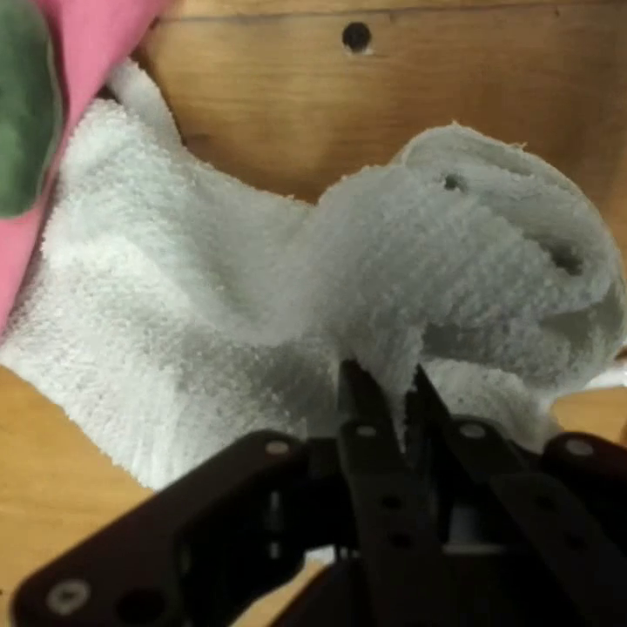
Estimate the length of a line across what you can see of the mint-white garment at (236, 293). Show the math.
Real size: about 17.7 cm
Opposite edges: (36, 255), (606, 364)
Size in the image = sqrt((606 - 36)^2 + (364 - 255)^2) = 580 px
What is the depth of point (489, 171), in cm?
15.9
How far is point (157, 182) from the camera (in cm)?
20.1
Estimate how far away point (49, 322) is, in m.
0.215
